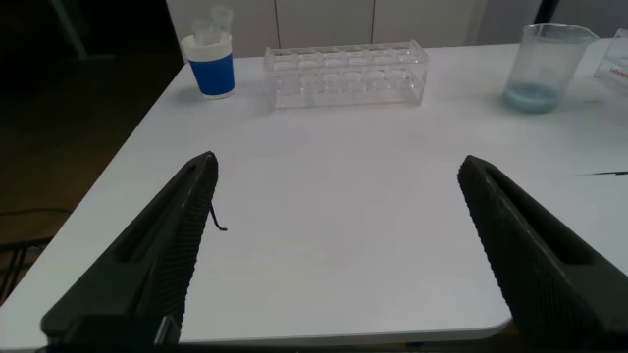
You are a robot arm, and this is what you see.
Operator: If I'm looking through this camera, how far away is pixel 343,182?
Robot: The depth is 363 mm.
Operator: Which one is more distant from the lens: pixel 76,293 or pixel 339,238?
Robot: The farther one is pixel 339,238.
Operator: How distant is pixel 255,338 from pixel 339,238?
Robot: It's about 115 mm.
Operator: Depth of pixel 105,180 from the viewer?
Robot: Estimated at 388 mm.
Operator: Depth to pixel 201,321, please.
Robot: That's 251 mm.
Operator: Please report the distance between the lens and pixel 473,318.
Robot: 242 mm from the camera.
